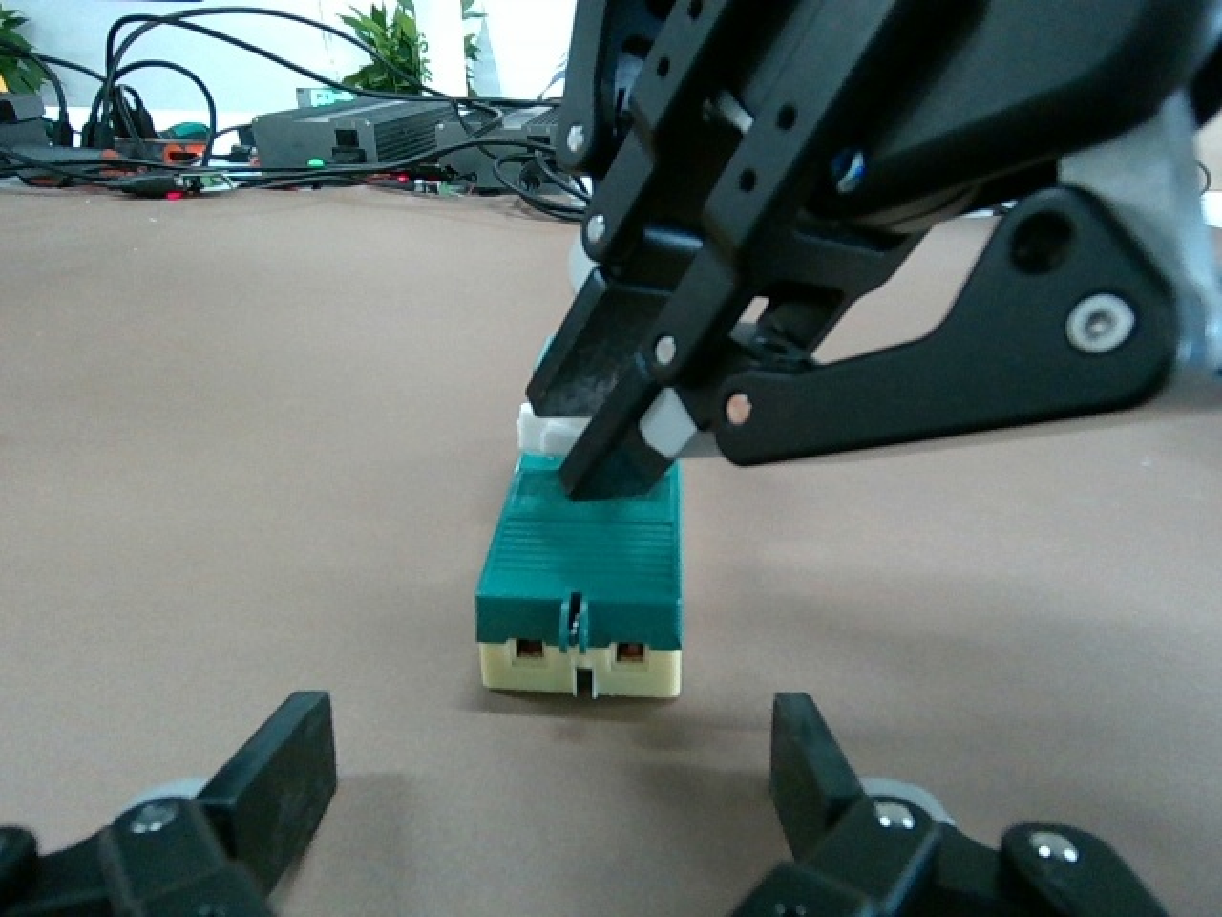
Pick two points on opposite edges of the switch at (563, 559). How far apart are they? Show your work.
Real size ≈ 4.2 cm
Endpoints: (487, 559), (680, 559)
Size in the image = 680 - 487 = 193 px
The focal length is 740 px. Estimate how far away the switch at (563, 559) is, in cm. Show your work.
Depth = focal length * real size / size in the image = 740 * 4.2 / 193 = 16.1 cm
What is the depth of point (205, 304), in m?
0.390
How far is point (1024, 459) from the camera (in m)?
0.260
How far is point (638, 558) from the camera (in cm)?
16.3
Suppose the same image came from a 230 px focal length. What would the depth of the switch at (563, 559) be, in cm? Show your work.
Depth = focal length * real size / size in the image = 230 * 4.2 / 193 = 5.0 cm
